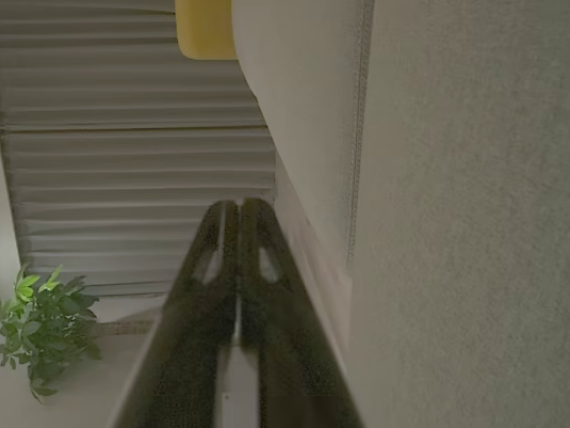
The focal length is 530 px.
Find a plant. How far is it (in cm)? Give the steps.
Position in the image: (45, 323)
Edges: (44, 278), (50, 395)
Size in the image = √((50 − 44)² + (395 − 278)²) = 117 px
True size ≈ 75.4 cm
Distance from the camera = focal length × true size ÷ size in the image = 530 × 75.4 ÷ 117 = 341.6 cm
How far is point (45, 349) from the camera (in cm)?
342.7
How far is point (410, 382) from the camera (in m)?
0.299
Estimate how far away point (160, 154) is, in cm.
403.2
